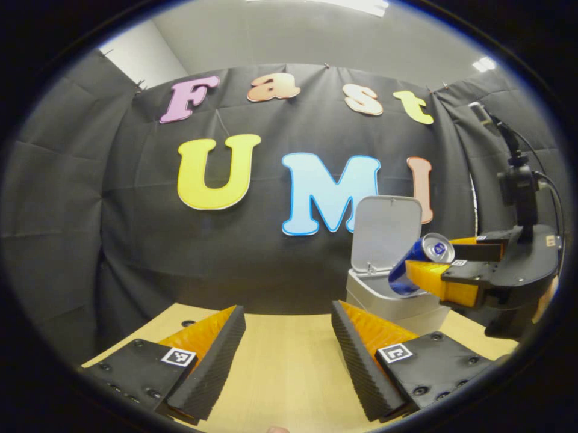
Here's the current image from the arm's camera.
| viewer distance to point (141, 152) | 68cm |
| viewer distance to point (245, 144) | 70cm |
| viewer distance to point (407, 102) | 79cm |
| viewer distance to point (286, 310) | 69cm |
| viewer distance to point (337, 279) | 70cm |
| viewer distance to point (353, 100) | 76cm |
